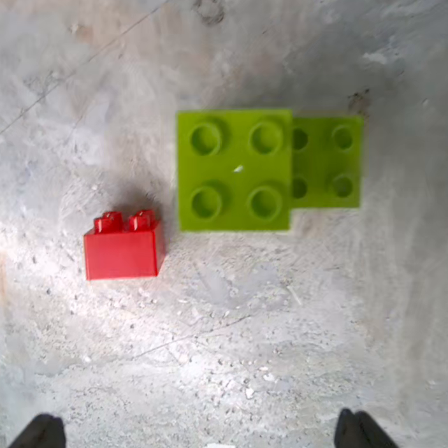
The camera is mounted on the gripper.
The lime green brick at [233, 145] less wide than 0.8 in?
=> No.
